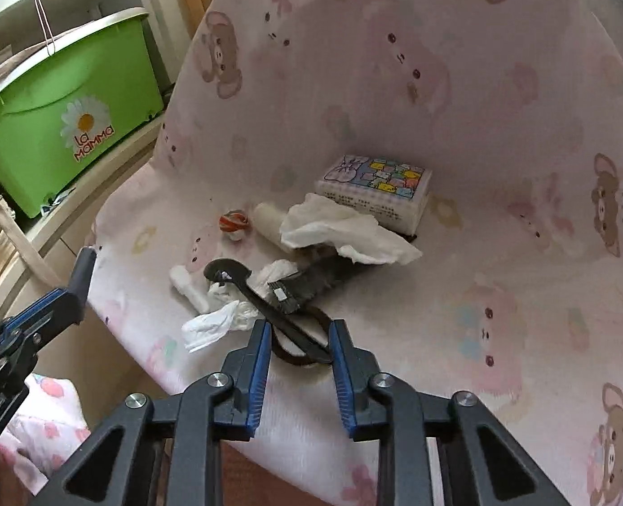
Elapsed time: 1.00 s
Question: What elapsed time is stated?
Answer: 1.00 s

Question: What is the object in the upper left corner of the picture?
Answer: A green bucket

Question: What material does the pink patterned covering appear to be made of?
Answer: Fabric

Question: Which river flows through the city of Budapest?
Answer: The Danube flows through Budapest.

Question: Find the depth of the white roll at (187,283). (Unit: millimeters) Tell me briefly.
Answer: Close to 175 mm.

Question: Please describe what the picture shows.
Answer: A gripper with blue-tipped jaws is positioned before a small pile of items, including crumpled white tissues, a black utensil and a small patterned packet, on a pink cloth printed with cartoon animals.

